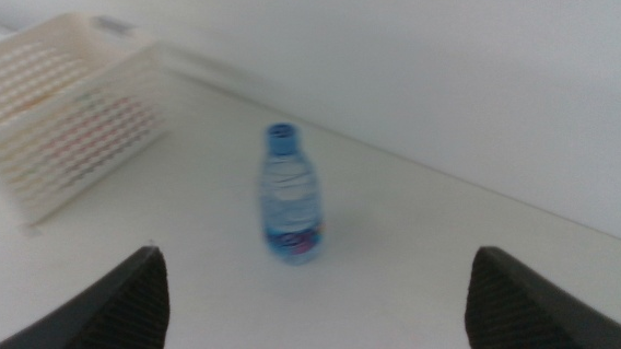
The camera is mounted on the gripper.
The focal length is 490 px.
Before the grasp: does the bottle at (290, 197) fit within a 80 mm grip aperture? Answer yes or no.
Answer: yes
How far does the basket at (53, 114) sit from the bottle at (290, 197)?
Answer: That's roughly 272 mm.
